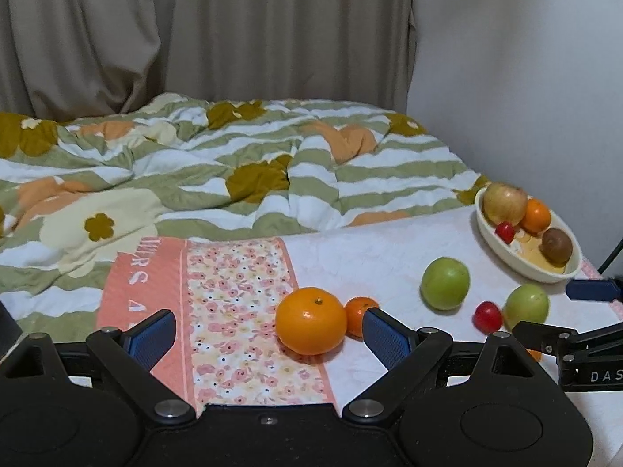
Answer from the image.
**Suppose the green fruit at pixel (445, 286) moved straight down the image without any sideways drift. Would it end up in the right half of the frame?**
Yes.

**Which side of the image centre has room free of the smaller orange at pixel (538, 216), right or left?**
Left.

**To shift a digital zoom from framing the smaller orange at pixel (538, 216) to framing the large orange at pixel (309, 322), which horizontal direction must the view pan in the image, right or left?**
Left.

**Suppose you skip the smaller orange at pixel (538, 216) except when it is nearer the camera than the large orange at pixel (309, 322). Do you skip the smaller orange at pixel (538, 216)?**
Yes.

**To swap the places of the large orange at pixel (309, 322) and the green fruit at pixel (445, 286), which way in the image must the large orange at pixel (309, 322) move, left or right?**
Right.

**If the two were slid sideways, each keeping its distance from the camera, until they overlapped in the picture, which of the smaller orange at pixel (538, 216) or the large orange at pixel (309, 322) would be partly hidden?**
The smaller orange.

